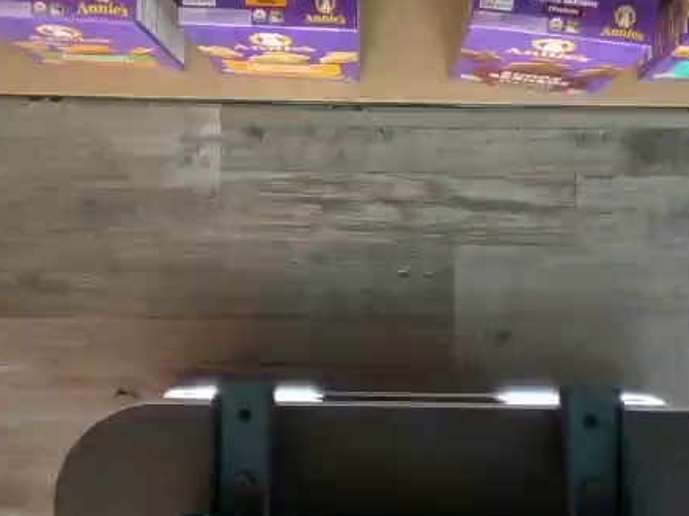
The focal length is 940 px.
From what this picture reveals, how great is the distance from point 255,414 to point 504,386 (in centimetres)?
41.8

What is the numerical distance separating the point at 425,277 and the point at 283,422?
0.366 meters

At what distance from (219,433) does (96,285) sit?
0.408 m

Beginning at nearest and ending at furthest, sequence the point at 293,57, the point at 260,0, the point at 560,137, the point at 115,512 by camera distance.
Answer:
the point at 115,512 < the point at 260,0 < the point at 293,57 < the point at 560,137

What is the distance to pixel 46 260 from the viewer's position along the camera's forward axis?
3.274ft

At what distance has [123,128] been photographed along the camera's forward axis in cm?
99.6

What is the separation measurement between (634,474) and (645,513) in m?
0.029

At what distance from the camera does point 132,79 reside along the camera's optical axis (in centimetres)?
92.9

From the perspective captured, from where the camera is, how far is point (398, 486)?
653 millimetres

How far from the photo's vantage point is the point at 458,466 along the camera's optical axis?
0.653 m

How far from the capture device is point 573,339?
3.230 ft

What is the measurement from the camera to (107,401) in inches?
39.25

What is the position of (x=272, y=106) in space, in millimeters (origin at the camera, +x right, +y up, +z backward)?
(-75, 158, -990)

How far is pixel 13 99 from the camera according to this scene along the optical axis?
0.994 metres

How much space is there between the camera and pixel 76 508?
66.3 cm

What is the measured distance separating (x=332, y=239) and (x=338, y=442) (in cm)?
36.5

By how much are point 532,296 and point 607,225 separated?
10.7cm

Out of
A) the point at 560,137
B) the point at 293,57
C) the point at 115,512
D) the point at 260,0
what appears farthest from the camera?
the point at 560,137

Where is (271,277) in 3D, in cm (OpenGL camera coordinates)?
(-7.7, -2.1, -99.3)

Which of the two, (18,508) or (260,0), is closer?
(260,0)

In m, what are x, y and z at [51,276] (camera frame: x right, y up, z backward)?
(-0.308, -0.019, -0.998)

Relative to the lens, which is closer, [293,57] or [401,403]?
[401,403]
